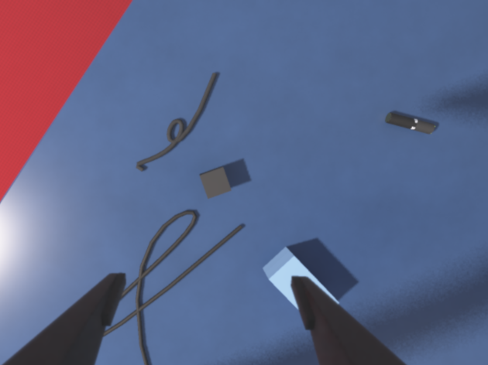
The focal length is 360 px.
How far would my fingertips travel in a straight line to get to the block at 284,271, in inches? approx 9.1 inches
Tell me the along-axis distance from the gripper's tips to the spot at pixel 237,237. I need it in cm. It's 22.2 centimetres.
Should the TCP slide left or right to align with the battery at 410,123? Looks like right.
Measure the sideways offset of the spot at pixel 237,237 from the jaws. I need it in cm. For the spot at pixel 237,237: 2.8 centimetres right.
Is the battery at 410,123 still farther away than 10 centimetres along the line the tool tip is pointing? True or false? True
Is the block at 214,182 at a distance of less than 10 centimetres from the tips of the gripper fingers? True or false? False
